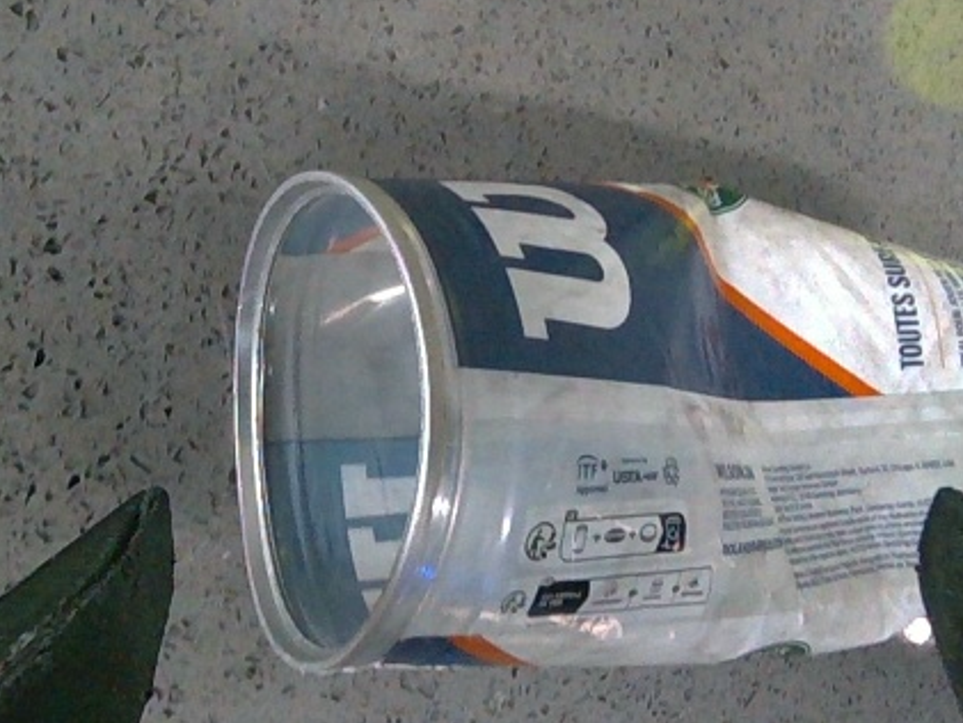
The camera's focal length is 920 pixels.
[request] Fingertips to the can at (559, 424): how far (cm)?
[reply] 2.9cm.
